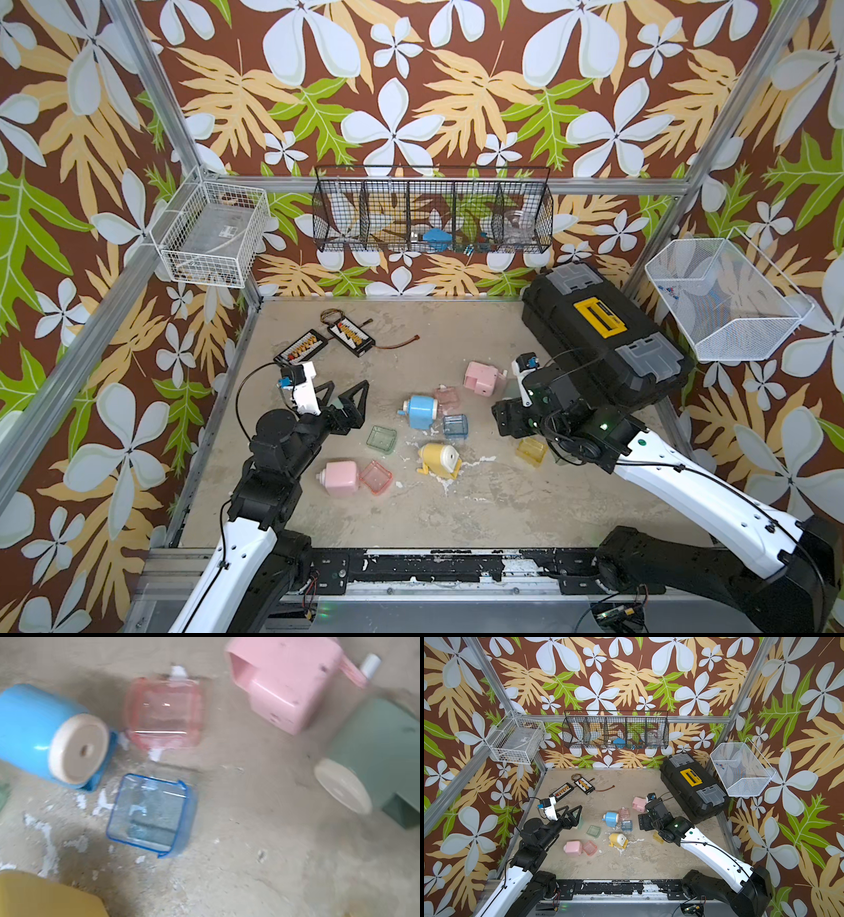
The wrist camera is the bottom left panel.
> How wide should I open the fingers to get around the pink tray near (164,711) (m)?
0.07
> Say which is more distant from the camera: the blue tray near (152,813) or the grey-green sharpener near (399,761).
blue tray
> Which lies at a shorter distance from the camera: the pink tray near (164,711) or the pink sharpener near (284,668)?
pink sharpener
